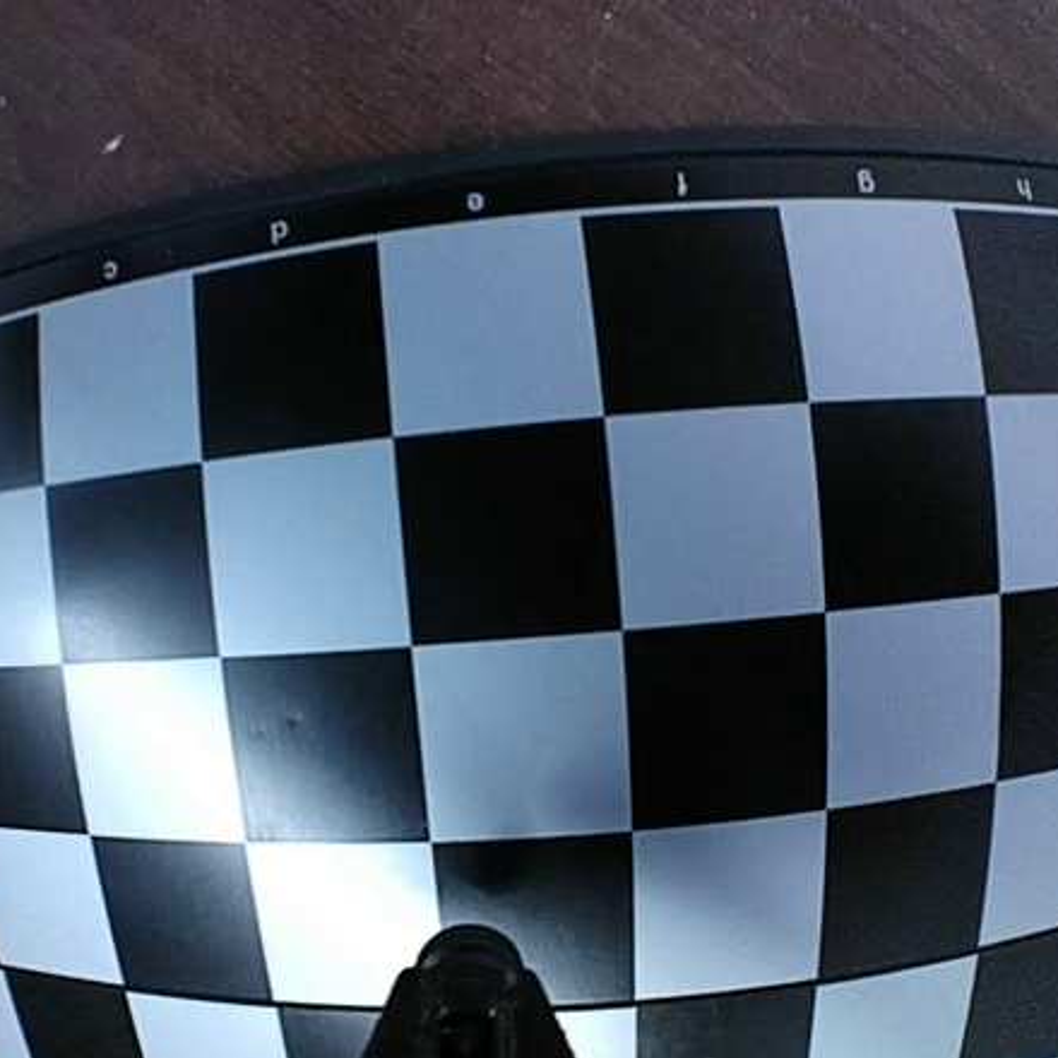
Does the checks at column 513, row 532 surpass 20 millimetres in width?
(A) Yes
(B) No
A
